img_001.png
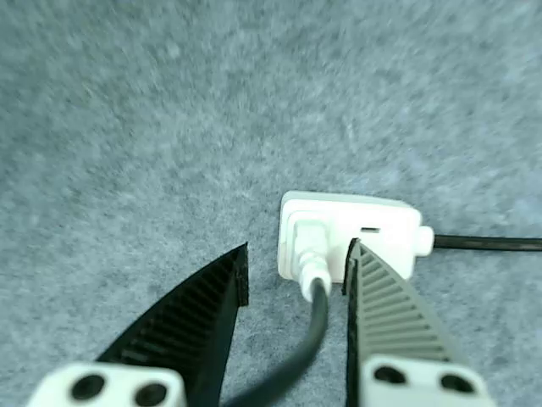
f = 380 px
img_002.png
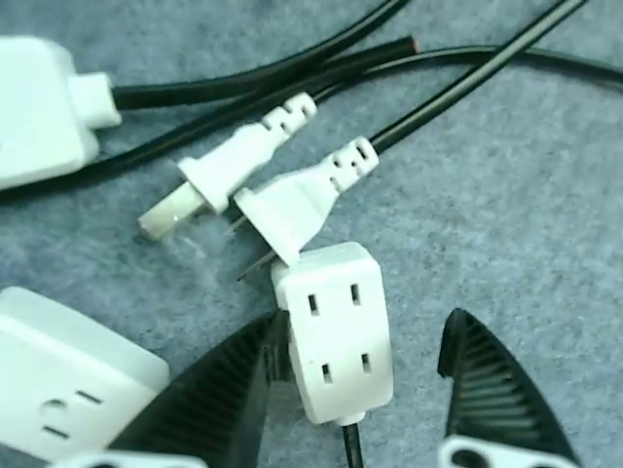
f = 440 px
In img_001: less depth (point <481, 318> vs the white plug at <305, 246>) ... white plug at <305, 246>
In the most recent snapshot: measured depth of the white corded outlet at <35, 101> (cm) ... 8.6
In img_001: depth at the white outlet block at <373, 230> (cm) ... 14.0
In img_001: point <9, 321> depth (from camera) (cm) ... 17.7
